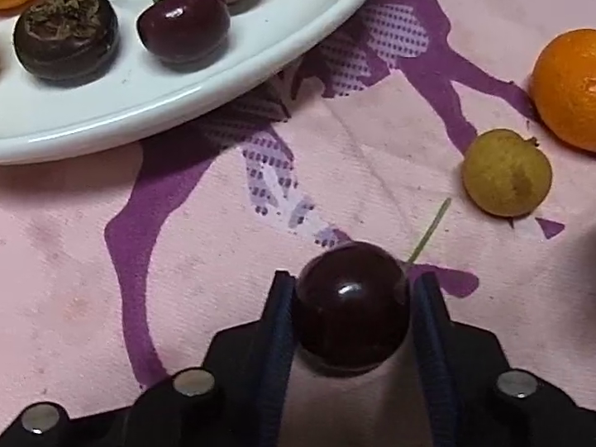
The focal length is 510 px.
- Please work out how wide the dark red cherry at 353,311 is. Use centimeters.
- Maybe 2.5 cm.
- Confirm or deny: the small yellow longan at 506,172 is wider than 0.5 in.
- yes
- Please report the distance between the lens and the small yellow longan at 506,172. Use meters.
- 0.134 m.
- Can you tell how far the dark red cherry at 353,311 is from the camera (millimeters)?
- It's 105 mm away.
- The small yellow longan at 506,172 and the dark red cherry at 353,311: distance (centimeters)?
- Just about 5.9 cm.
